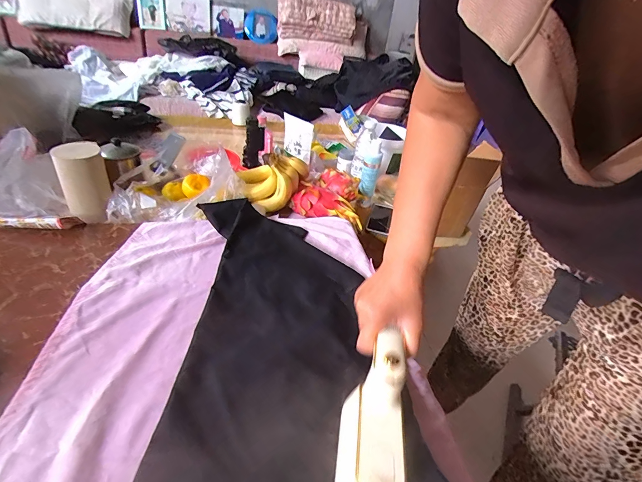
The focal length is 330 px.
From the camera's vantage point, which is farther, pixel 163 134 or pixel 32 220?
pixel 163 134

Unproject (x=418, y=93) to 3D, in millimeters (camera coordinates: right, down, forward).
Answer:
(115, -174, 389)

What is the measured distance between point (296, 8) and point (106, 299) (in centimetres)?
242.2

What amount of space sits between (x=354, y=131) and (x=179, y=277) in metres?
1.03

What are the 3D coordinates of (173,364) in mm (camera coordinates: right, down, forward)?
(-199, 167, 447)

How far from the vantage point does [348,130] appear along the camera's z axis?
56.89 inches

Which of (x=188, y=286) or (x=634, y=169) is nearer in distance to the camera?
(x=634, y=169)

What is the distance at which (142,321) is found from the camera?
507mm

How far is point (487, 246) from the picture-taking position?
62.8 centimetres

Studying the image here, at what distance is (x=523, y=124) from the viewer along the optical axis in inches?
8.89

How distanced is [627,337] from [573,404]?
13.3 cm

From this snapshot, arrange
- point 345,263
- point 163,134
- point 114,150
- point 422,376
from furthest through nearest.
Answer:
point 163,134 > point 114,150 > point 345,263 > point 422,376

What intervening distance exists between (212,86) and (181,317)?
5.671 ft

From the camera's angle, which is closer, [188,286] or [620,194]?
[620,194]

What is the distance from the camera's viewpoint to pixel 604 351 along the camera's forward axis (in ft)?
1.43

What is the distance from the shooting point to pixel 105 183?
0.80 m

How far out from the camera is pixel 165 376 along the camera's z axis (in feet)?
1.42

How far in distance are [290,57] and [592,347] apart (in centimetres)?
242.5

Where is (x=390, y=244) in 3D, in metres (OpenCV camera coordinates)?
(0.088, 0.004, 0.421)

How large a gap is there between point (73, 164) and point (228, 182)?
31.8 centimetres

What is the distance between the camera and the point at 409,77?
1.90 metres

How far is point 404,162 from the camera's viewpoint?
16.39 inches

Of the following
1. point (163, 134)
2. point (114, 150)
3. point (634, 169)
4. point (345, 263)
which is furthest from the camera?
point (163, 134)
